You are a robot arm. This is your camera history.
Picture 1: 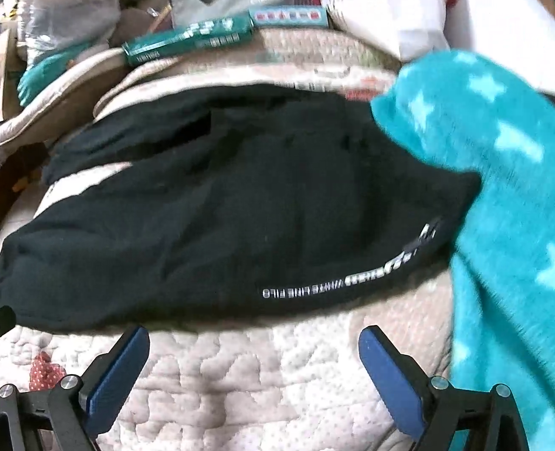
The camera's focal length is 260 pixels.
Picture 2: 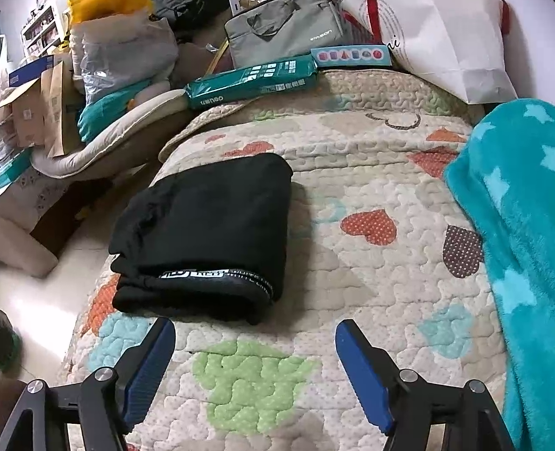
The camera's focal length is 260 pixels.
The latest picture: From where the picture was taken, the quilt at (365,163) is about 14.3 in away.
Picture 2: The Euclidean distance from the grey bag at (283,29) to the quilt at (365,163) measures 23.8 in.
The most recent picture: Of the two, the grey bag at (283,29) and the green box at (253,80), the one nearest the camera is the green box.
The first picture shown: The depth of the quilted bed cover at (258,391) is 4.9 in.
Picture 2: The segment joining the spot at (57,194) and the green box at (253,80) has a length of 42.0 in.
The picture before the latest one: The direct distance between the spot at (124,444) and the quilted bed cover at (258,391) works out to 3.7 in.
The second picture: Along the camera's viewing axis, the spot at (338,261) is 10.0 in out.
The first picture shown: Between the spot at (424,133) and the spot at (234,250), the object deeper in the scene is the spot at (424,133).
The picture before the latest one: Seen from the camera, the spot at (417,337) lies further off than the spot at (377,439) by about 1.6 in.
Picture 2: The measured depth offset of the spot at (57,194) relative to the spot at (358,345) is 32.5 in.
